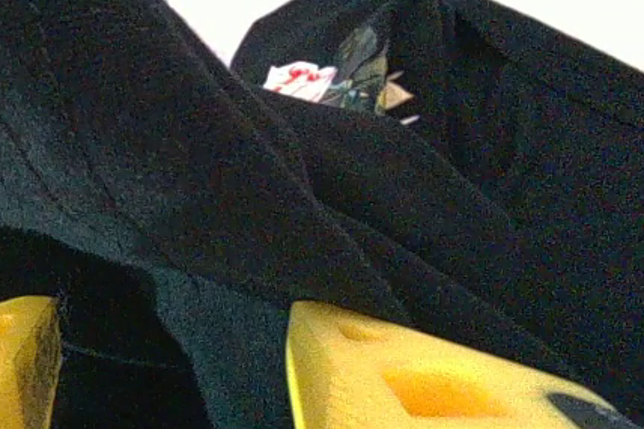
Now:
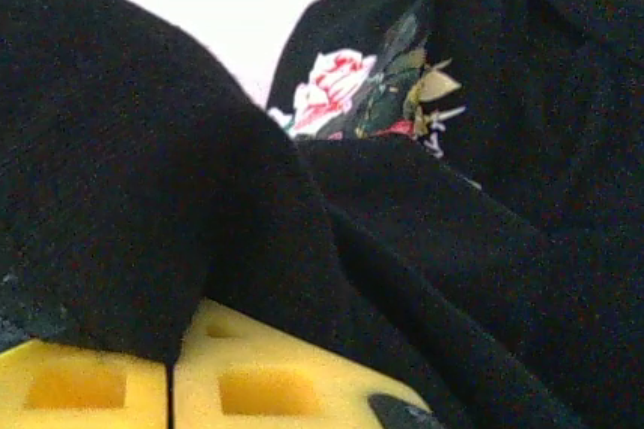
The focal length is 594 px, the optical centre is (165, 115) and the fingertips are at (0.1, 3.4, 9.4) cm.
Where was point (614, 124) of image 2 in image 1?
[537, 135]
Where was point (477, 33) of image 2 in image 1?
[425, 48]
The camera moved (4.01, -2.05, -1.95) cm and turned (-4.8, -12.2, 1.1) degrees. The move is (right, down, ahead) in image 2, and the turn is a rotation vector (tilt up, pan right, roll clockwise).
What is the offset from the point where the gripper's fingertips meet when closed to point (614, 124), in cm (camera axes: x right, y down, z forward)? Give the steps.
Same point in image 1: (537, 135)
Lens distortion: small
Without the rotation = (537, 135) rotated by (4.8, 12.2, -1.1) degrees = (744, 74)
Parallax in x = 744 - 614 = 130 px
Pixels from centre = 744 - 165 = 579 px
Depth = (focal length * move right - pixels from centre * move ahead) / parallax = (594 * 4.01 - 579 * (-1.95)) / 130 = (2381.94 - (-1129.05)) / 130 = 3510.99 / 130 = 27.0 cm
Right of the camera ~ 20.7 cm
Down from the camera ~ 0.4 cm
Offset = (right, down, depth) - fingertips = (20.7, 0.4, 27.0) - (0.1, 3.4, 9.4) = (20.6, -3.0, 17.6) cm
Between the fingers? no
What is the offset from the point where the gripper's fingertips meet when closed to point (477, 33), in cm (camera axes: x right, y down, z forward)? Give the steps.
Same point in image 1: (425, 48)
Lens distortion: small
Without the rotation = (425, 48) rotated by (4.8, 12.2, -1.1) degrees = (597, -23)
Parallax in x = 597 - 477 = 120 px
Pixels from centre = 597 - 165 = 432 px
Depth = (focal length * move right - pixels from centre * move ahead) / parallax = (594 * 4.01 - 432 * (-1.95)) / 120 = (2381.94 - (-842.4)) / 120 = 3224.34 / 120 = 26.9 cm
Right of the camera = (x - centre x) * depth / focal length = (477 - 165) * 26.9 / 594 = 14.1 cm
Down from the camera = (y - centre y) * depth / focal length = (33 - 115) * 26.9 / 594 = -3.7 cm
Offset = (right, down, depth) - fingertips = (14.1, -3.7, 26.9) - (0.1, 3.4, 9.4) = (14.0, -7.1, 17.5) cm
Between the fingers? no
